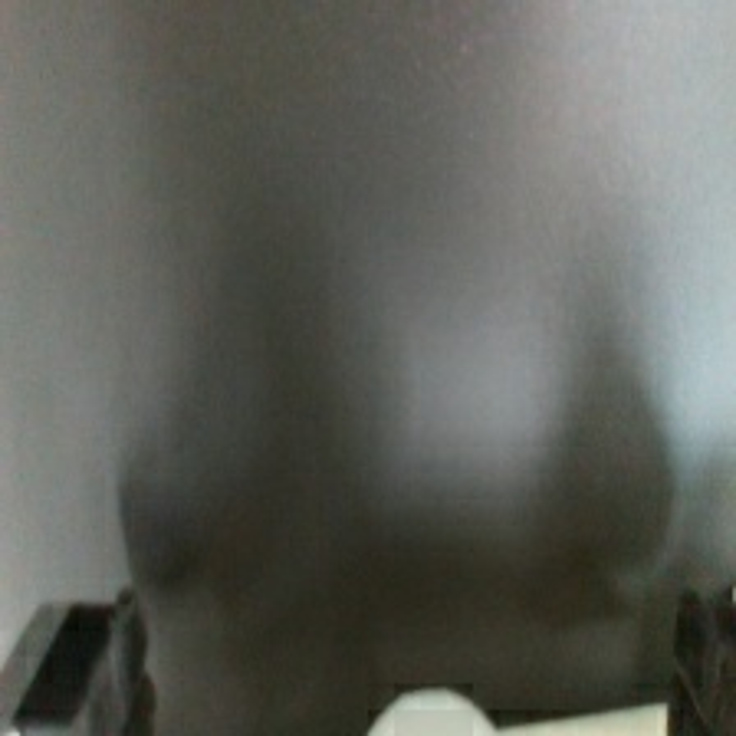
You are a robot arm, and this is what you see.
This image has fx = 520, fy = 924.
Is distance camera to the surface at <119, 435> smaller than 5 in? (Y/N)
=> Y
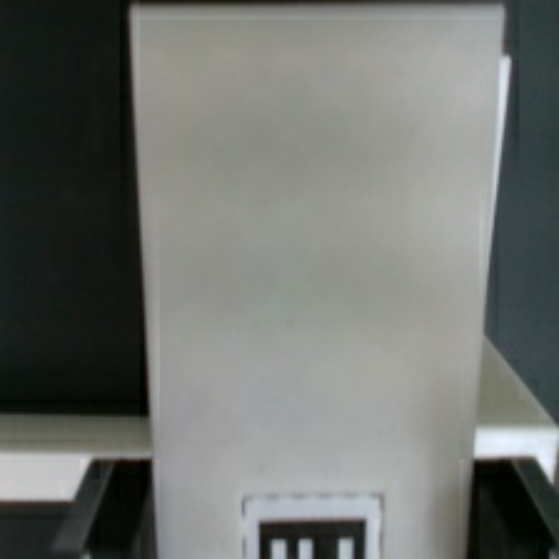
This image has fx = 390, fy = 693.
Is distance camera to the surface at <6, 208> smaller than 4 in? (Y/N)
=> N
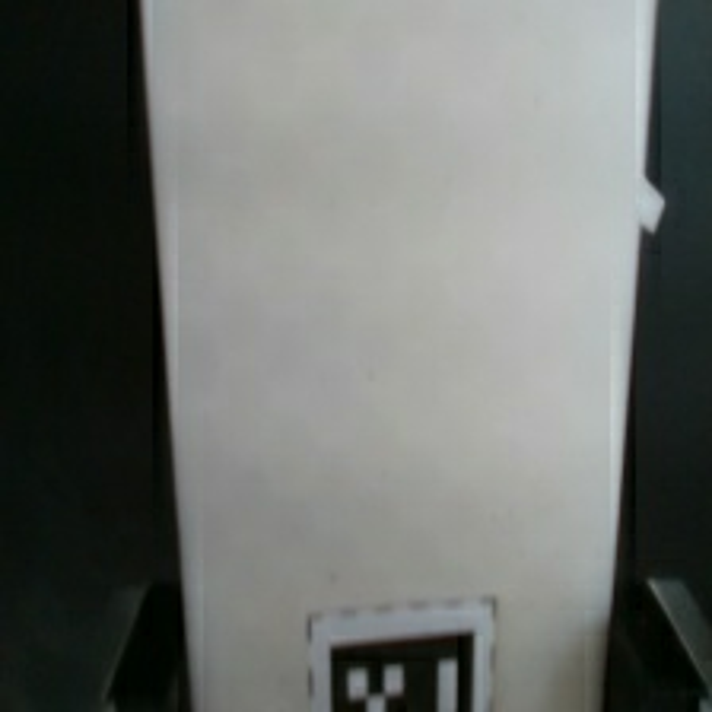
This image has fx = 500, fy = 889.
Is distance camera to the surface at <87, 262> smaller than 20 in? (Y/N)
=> Y
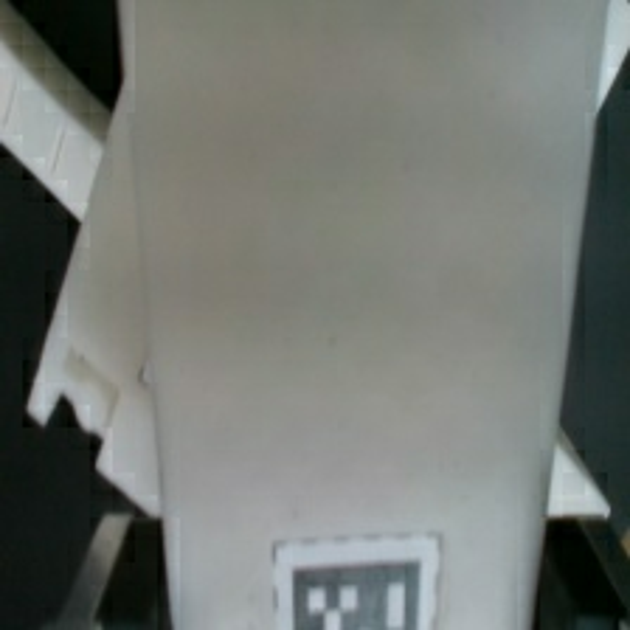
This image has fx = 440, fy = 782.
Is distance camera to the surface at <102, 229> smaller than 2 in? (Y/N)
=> N
